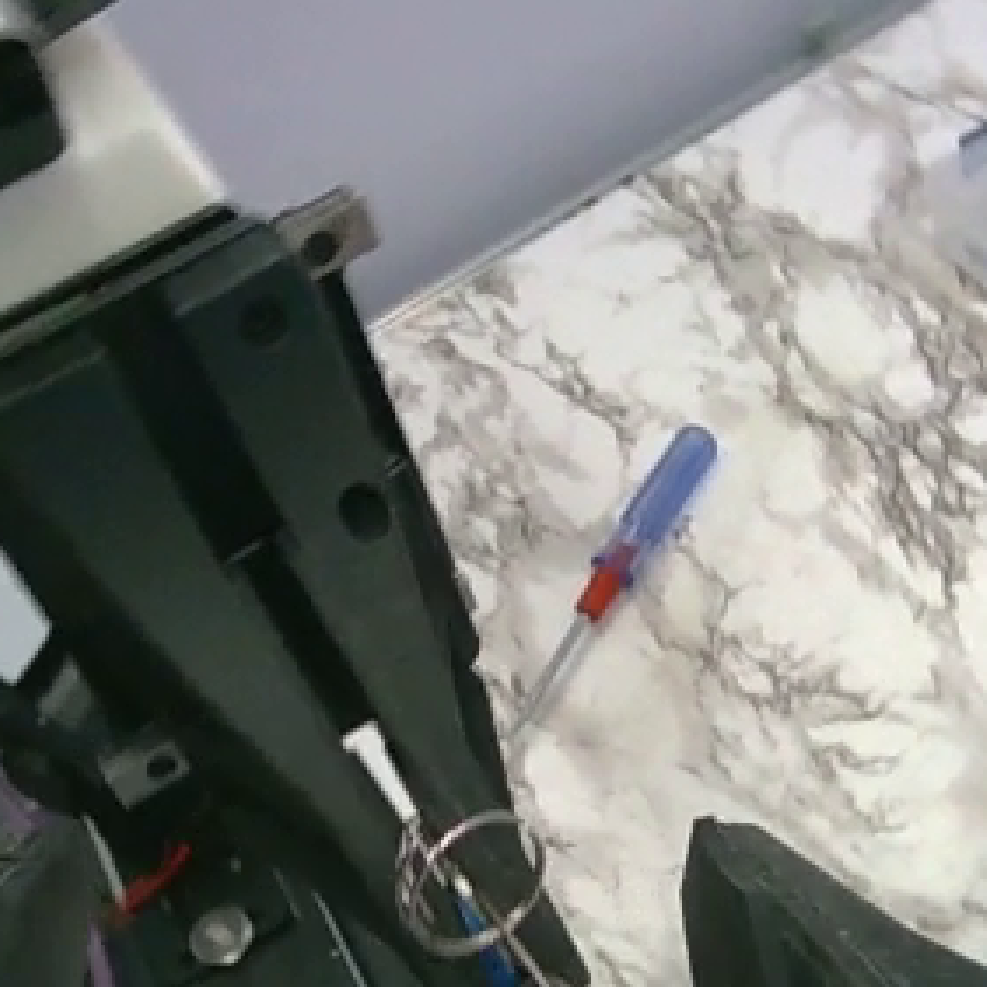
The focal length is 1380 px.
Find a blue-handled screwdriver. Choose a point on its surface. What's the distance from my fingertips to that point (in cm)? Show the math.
Where the fingertips would meet: at (380, 855), depth ≈ 14.9 cm
Blue-handled screwdriver: at (659, 505), depth ≈ 68.3 cm
Ahead = object depth - fingertip depth = 68.3 - 14.9 = 53.4 cm
Right of the fingertips ≈ 11.8 cm
Down from the fingertips ≈ -10.4 cm
Straight-line distance = sqrt(ahead^2 + right^2 + down^2) = sqrt(53.4^2 + 11.8^2 + (-10.4)^2) = 55.7 cm
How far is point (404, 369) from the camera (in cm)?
81.8
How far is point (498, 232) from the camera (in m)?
0.902
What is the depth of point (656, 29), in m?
0.852
